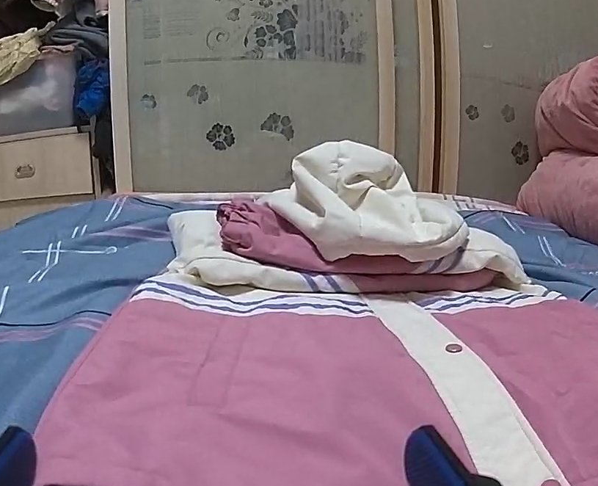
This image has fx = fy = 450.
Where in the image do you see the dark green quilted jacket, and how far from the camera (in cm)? I don't see the dark green quilted jacket anywhere in the frame.
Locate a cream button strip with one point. (475,377)
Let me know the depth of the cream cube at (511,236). I don't see a cream cube.
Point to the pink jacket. (277,414)
